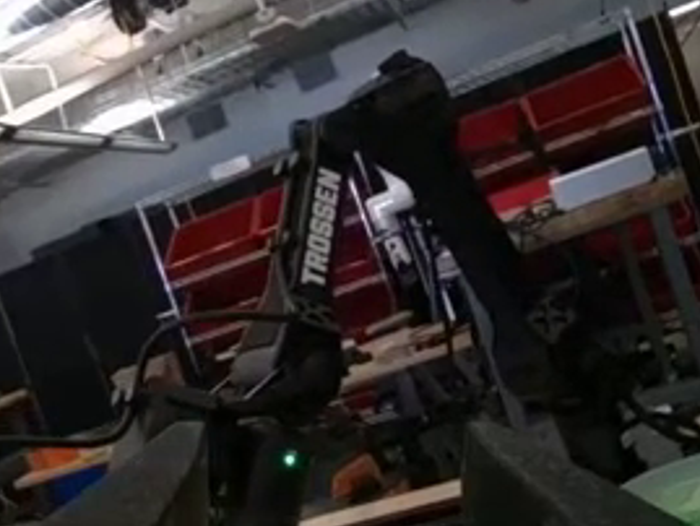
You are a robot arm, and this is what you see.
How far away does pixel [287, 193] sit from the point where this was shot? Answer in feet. 2.1 feet
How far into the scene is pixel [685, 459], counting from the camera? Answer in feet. 2.3 feet
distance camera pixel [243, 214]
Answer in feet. 13.7 feet
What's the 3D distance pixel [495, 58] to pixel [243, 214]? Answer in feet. 5.9 feet
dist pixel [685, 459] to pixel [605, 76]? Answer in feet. 12.1 feet
